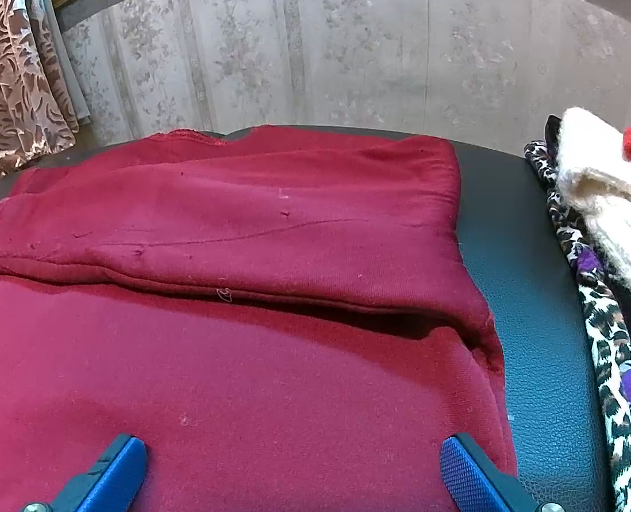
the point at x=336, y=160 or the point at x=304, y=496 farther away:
The point at x=336, y=160.
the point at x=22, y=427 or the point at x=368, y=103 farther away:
The point at x=368, y=103.
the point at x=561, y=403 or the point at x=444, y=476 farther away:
The point at x=561, y=403.
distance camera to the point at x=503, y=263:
0.190 meters.
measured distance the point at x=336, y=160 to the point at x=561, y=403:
0.183 meters.
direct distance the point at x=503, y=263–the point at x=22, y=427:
0.258 meters.
